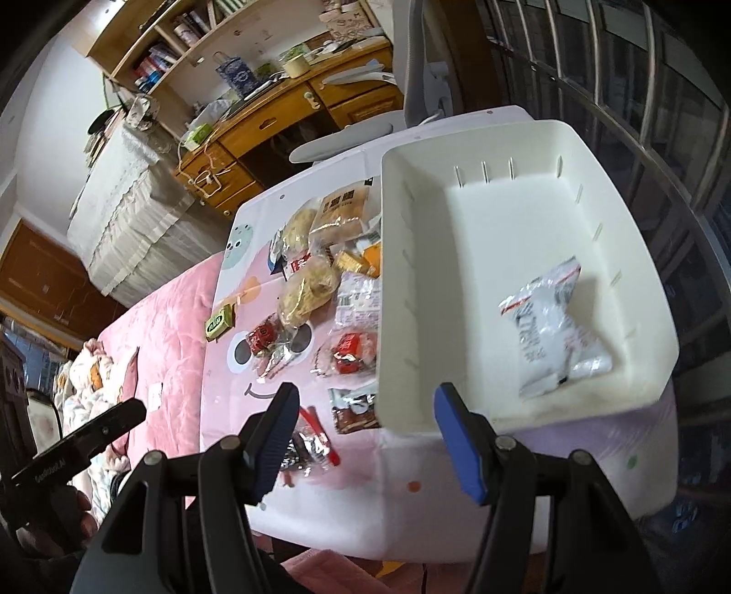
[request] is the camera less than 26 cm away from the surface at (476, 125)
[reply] No
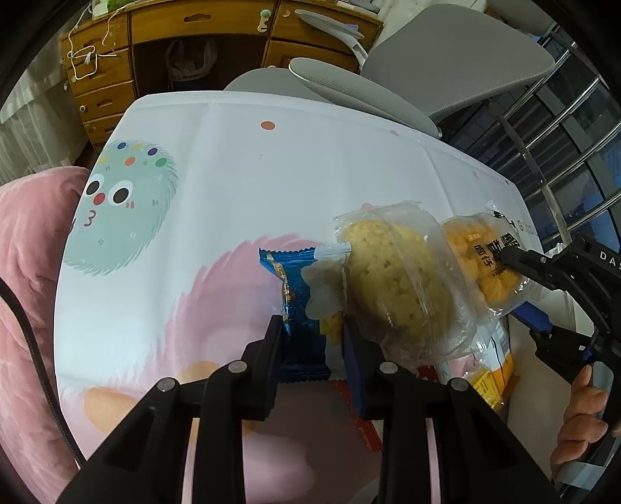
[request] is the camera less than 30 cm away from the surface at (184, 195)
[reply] Yes
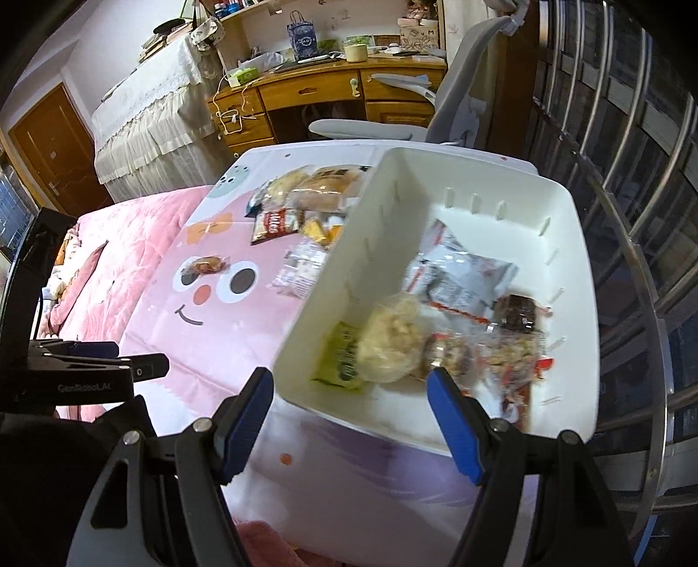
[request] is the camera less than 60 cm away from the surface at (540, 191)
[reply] Yes
